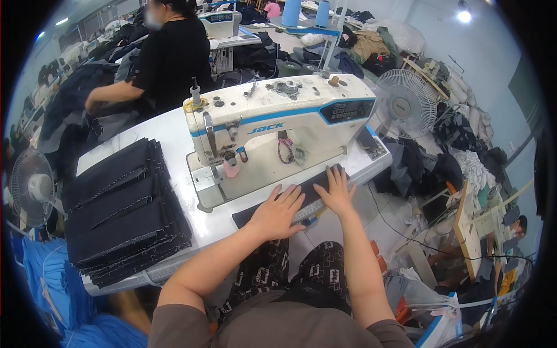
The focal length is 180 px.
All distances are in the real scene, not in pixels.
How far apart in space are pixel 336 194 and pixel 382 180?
3.733 ft

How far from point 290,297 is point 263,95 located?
1.480ft

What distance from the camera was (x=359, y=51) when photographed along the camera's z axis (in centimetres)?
211.3

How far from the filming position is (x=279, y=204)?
421 millimetres

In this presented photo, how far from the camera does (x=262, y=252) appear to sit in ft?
1.631

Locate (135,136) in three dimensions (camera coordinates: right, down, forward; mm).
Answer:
(-473, -130, 456)

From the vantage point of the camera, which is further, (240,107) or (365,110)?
(365,110)

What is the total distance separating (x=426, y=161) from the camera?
3.626 ft

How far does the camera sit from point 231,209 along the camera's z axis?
1.363 ft

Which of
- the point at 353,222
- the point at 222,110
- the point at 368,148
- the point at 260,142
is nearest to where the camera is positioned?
the point at 222,110

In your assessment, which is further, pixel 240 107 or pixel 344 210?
pixel 344 210

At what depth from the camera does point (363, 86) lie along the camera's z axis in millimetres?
399

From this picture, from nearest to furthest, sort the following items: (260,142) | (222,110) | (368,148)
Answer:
(222,110) < (260,142) < (368,148)

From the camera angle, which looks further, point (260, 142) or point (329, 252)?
point (329, 252)

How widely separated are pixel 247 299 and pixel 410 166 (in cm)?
128.5

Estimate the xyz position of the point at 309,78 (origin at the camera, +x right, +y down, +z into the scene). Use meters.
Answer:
(0.076, -0.218, 0.360)

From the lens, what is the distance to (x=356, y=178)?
0.517m

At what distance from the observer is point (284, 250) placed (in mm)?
535

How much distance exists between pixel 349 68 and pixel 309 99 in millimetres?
1052

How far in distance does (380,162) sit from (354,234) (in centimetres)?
33.6

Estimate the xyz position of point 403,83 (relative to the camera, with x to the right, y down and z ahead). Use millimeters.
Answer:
(690, -495, 687)

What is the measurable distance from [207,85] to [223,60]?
645 mm

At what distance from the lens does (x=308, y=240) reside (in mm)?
1053
